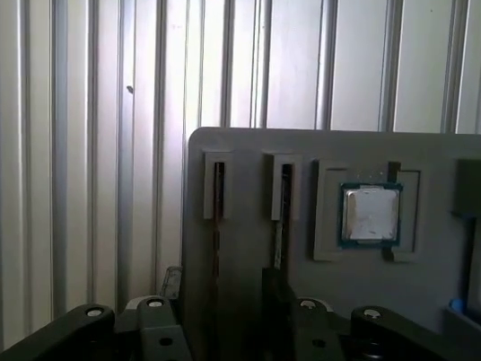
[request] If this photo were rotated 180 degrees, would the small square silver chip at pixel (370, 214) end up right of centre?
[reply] No
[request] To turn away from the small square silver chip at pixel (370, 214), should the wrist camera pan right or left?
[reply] Left
